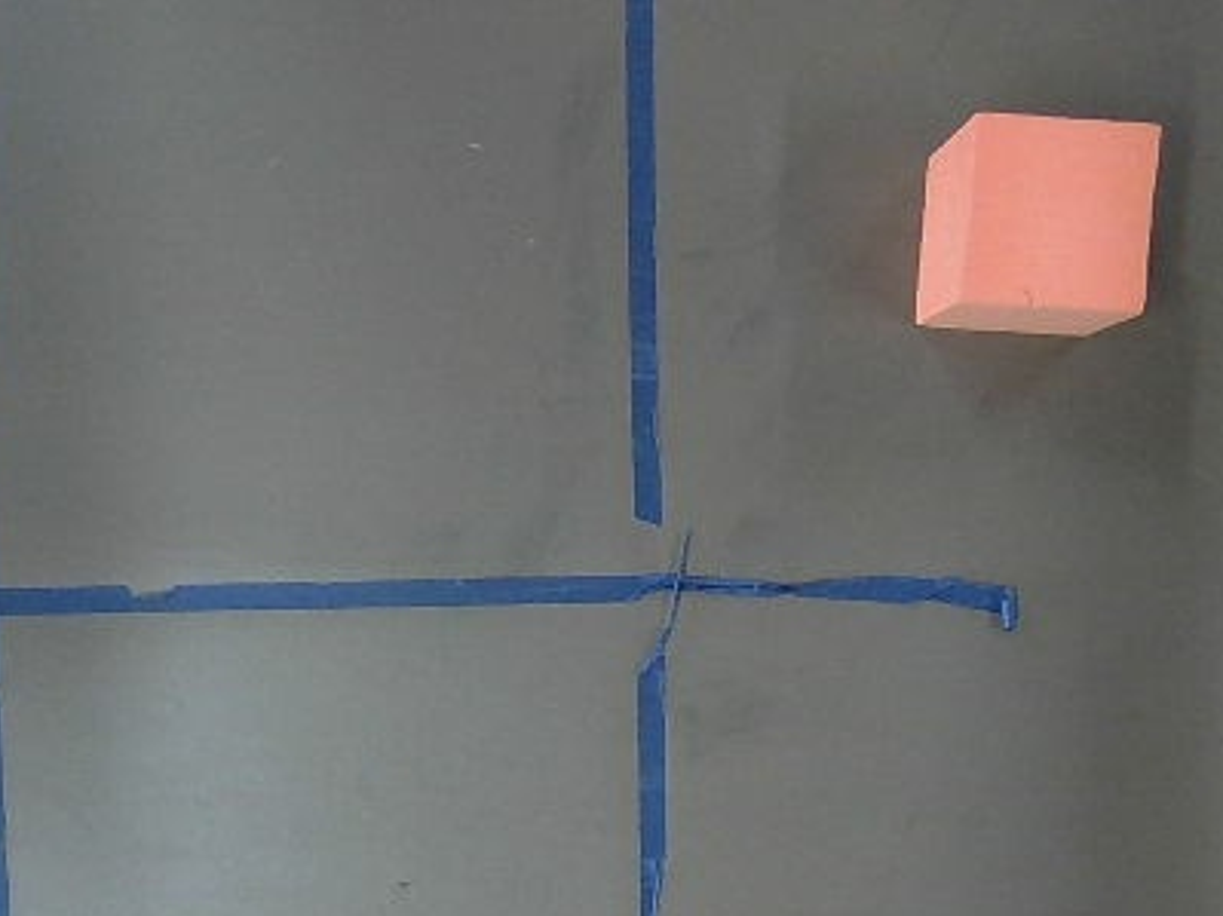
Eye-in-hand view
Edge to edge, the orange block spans 7.5 cm.
